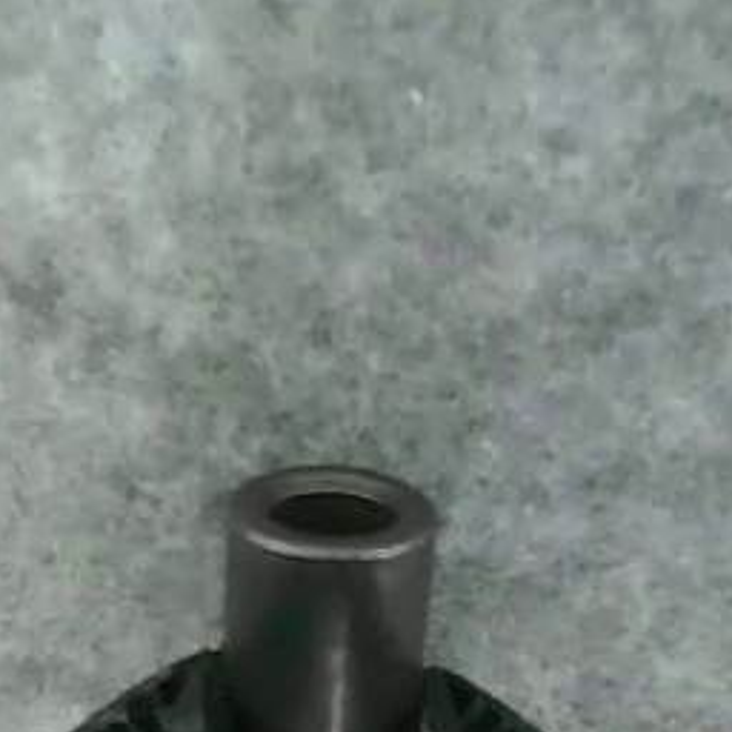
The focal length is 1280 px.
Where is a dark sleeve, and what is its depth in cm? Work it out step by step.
Position in the image: (321, 639)
Opposite edges: (226, 670), (420, 679)
Apparent size = √((420 - 226)² + (679 - 670)²) = 194 px
Physical size ≈ 1.8 cm
Depth = focal length · physical size / apparent size = 1280 · 1.8 / 194 = 11.9 cm
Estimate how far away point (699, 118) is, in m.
0.127
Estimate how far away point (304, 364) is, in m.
0.132
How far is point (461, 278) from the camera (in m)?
0.130
